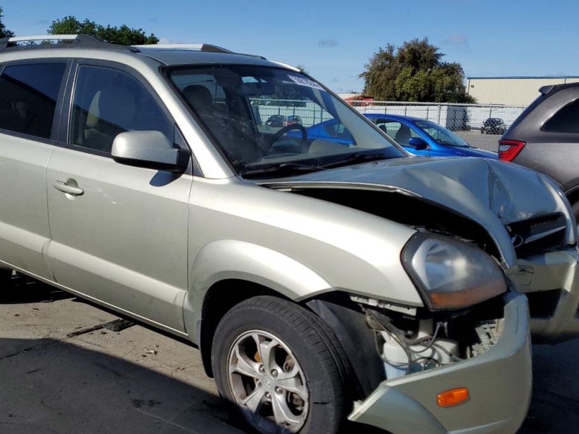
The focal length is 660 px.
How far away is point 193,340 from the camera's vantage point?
3282 millimetres

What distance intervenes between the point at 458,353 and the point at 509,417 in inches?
11.8

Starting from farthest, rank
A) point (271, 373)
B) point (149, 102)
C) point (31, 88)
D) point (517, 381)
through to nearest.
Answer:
point (31, 88) → point (149, 102) → point (271, 373) → point (517, 381)

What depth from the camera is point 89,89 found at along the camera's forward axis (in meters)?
3.91

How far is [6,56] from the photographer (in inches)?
184

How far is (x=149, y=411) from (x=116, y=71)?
1897mm

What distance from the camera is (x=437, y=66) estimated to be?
6556 centimetres

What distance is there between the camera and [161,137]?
320 cm

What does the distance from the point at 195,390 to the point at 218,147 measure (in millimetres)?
1347

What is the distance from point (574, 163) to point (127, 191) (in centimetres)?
445

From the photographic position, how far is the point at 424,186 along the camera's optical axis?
110 inches

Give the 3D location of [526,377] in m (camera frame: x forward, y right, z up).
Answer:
(2.48, 0.89, -0.60)

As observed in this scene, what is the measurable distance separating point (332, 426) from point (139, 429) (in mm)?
1017

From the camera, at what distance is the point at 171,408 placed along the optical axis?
3361 mm

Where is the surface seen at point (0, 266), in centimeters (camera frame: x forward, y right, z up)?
(459, -204, -35)

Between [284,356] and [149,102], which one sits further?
[149,102]

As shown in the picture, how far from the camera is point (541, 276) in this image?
3037 millimetres

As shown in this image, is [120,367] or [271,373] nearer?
[271,373]

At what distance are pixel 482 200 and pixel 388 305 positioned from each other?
78 centimetres

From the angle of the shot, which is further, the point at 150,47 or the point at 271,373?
the point at 150,47

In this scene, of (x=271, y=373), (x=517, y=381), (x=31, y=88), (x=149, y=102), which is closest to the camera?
(x=517, y=381)

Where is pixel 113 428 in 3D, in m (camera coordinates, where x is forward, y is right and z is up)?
(3.13, -0.85, -1.03)

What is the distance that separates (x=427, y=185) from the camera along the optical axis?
111 inches
